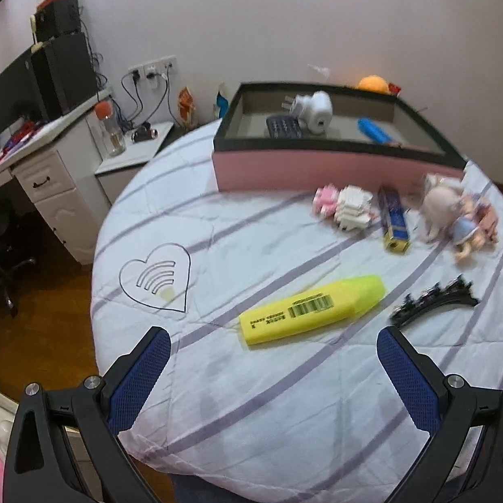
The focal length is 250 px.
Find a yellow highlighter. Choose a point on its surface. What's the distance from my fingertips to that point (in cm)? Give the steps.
Where the fingertips would meet: pixel (270, 321), depth ≈ 13.1 cm
Yellow highlighter: pixel (308, 310), depth ≈ 15.5 cm
Ahead = object depth - fingertip depth = 15.5 - 13.1 = 2.4 cm
Right of the fingertips ≈ 2.4 cm
Down from the fingertips ≈ 0.0 cm
Straight-line distance = √(ahead² + right² + down²) = √(2.4² + 2.4² + 0.0²) = 3.4 cm
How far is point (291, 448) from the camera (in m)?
0.11
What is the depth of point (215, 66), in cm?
88.3
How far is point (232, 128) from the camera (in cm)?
29.1
